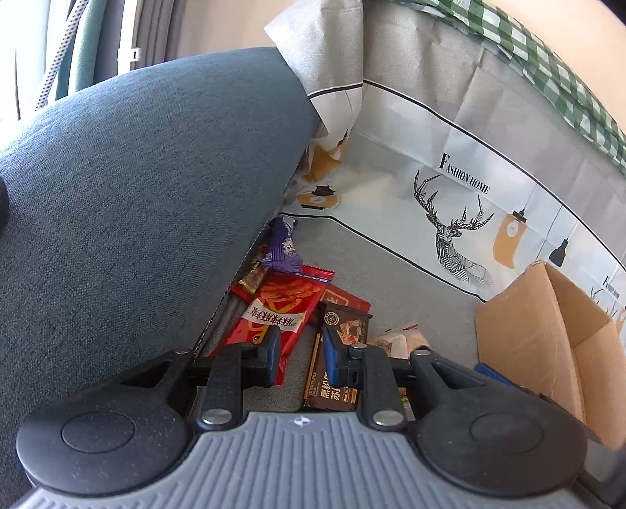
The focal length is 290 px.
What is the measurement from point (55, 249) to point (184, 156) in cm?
8.7

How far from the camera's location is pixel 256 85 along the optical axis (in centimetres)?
23.5

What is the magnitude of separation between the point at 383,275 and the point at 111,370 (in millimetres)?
312

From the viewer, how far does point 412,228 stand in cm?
44.0

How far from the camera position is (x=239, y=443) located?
5.2cm

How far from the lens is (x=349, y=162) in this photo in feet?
1.51

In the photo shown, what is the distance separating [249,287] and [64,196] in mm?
196

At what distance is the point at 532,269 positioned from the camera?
0.894 feet

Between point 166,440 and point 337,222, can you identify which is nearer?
point 166,440

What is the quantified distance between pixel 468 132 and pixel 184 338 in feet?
1.68

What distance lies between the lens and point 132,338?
9.7cm

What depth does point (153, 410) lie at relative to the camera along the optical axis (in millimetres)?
58

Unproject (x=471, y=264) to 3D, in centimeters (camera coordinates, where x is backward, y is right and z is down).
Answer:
(-43.6, 28.3, 0.3)

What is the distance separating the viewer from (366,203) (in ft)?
1.38

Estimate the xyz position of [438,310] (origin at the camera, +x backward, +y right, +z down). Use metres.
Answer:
(-0.341, 0.172, 0.061)

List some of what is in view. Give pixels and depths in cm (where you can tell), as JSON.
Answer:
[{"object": "red packet", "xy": [282, 309], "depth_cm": 25.8}, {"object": "clear cracker bag", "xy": [403, 340]}, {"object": "dark bar packet", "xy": [348, 325], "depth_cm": 25.8}, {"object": "purple wrapper", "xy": [282, 246], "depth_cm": 27.6}, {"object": "blue cushion", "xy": [137, 195], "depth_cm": 11.1}]

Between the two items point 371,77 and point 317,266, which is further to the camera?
point 371,77

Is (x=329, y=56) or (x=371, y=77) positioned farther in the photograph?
(x=371, y=77)
